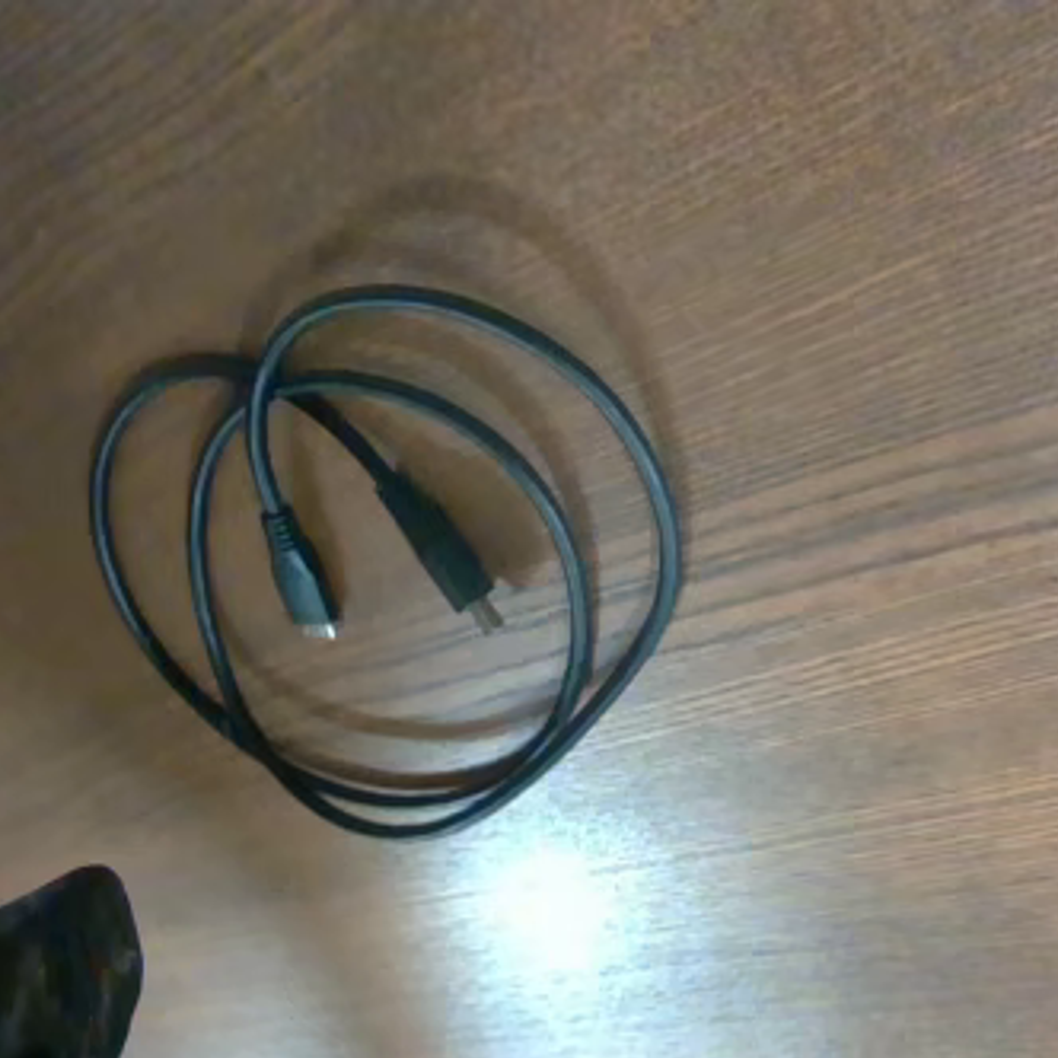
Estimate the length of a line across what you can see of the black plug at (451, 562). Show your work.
Actual span ≈ 5.4 cm
Endpoints: (392, 473), (497, 630)
Apparent span = √((497 − 392)² + (630 − 473)²) = 189 px
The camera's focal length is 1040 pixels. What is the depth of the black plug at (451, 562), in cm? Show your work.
Depth = focal length × actual span ÷ apparent span = 1040 × 5.4 ÷ 189 = 29.7 cm
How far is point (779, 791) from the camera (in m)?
0.297
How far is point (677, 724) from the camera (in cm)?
29.9
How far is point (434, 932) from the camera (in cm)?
37.8
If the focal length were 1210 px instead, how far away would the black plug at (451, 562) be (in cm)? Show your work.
Depth = focal length × actual span ÷ apparent span = 1210 × 5.4 ÷ 189 = 34.6 cm
